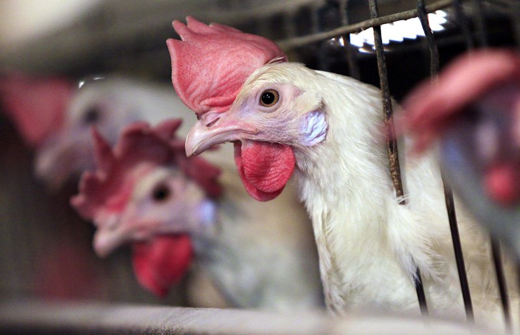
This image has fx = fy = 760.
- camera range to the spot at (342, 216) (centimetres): 41.2
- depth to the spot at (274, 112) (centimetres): 40.8
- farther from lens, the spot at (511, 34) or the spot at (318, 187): spot at (511, 34)
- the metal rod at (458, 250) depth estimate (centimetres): 37.9
